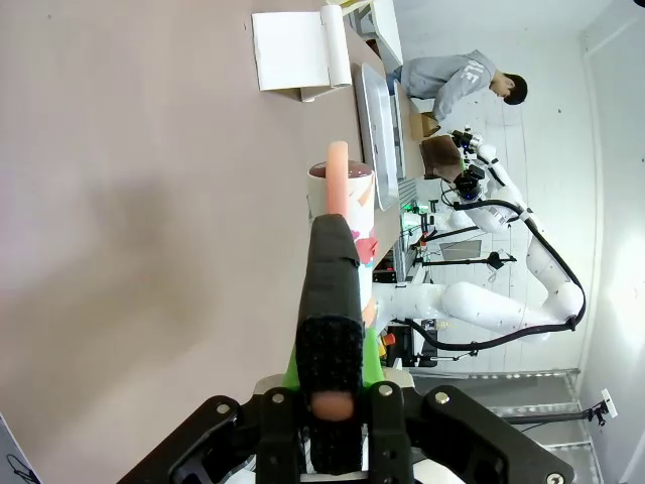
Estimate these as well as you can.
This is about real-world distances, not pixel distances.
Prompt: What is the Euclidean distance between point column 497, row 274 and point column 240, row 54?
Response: ~157.2 inches

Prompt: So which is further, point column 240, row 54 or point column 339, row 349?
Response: point column 240, row 54

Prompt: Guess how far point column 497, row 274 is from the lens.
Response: ~149.3 inches

